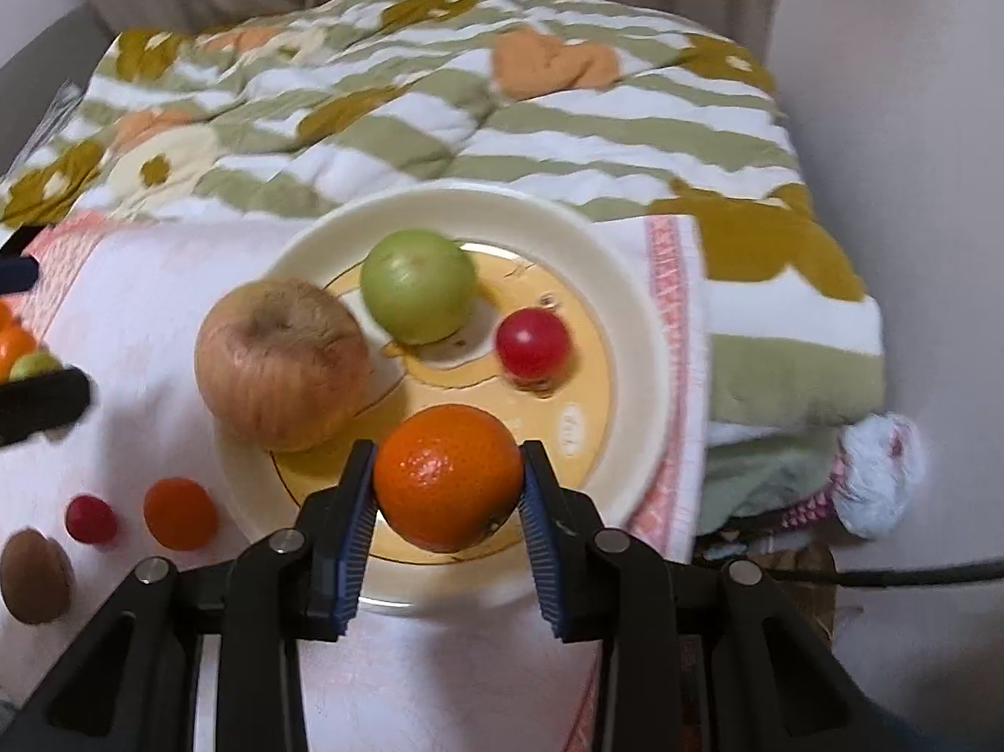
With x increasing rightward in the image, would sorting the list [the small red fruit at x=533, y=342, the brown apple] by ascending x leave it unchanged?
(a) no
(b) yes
a

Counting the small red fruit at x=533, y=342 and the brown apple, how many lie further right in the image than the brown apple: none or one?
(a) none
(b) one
b

